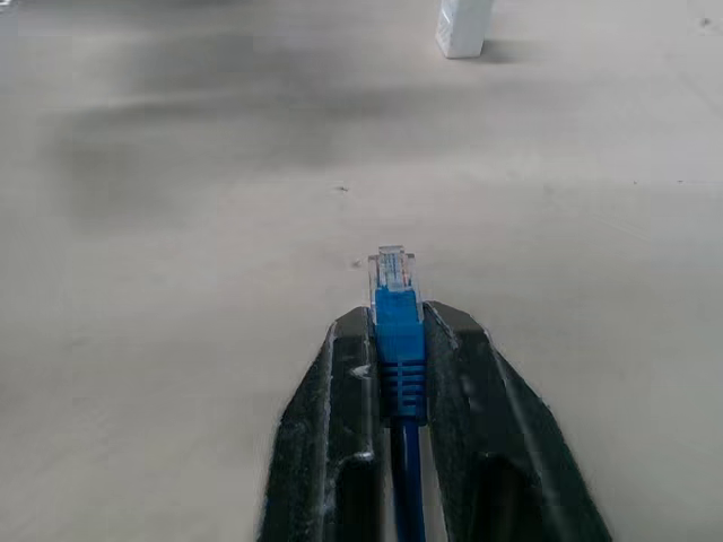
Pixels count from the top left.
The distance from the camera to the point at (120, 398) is 10.0 cm.
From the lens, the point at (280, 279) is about 12.0 cm away.
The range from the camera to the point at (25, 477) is 9.0 cm.
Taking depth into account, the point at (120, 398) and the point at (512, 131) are 14.9 cm apart.
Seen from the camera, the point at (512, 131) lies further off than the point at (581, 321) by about 4.6 cm.
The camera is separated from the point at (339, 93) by 17.1 cm.
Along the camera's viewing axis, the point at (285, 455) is 6.2 cm out.
